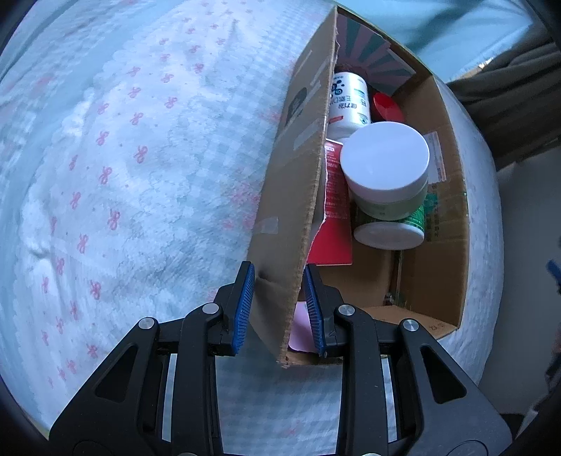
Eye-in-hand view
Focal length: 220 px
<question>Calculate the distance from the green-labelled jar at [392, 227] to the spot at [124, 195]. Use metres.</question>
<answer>The vector from the green-labelled jar at [392, 227] to the spot at [124, 195] has a length of 0.218 m.</answer>
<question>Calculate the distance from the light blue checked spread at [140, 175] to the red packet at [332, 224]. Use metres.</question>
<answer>The vector from the light blue checked spread at [140, 175] to the red packet at [332, 224] has a length of 0.161 m.</answer>
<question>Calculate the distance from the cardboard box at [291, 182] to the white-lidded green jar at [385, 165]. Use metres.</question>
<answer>The vector from the cardboard box at [291, 182] to the white-lidded green jar at [385, 165] has a length of 0.073 m.</answer>
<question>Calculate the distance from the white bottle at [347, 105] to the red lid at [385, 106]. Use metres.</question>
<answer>The vector from the white bottle at [347, 105] to the red lid at [385, 106] has a length of 0.082 m.</answer>
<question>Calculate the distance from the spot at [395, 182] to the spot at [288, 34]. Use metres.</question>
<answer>The vector from the spot at [395, 182] to the spot at [288, 34] has a length of 0.295 m.</answer>
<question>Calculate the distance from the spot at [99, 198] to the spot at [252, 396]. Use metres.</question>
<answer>The vector from the spot at [99, 198] to the spot at [252, 396] has a length of 0.223 m.</answer>
